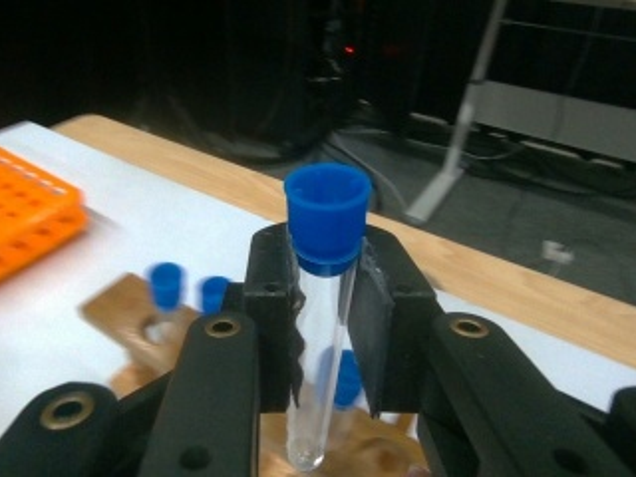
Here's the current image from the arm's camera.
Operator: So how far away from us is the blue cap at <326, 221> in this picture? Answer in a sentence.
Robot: In camera coordinates, the blue cap at <326, 221> has a depth of 6.8 centimeters.
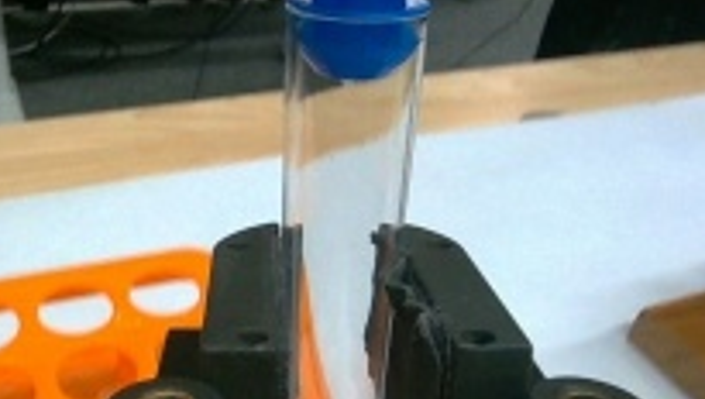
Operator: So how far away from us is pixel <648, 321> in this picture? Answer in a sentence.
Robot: In camera coordinates, pixel <648, 321> has a depth of 26.7 centimeters.
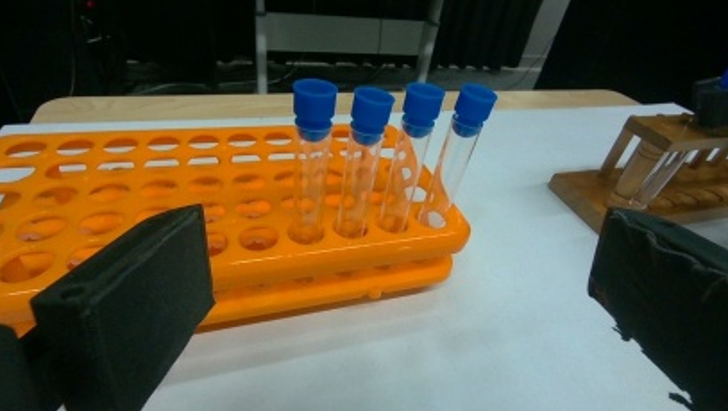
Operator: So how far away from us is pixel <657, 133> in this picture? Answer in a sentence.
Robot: In camera coordinates, pixel <657, 133> has a depth of 25.4 centimeters.
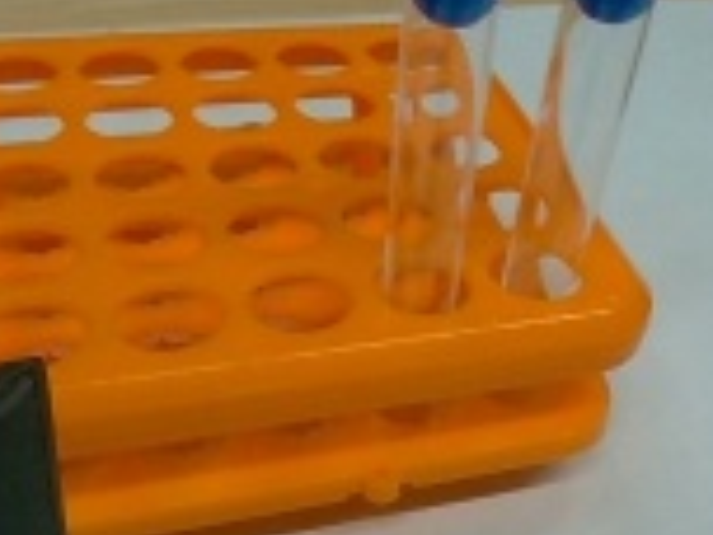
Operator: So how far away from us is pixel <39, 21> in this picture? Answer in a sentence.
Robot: In camera coordinates, pixel <39, 21> has a depth of 41.8 centimeters.
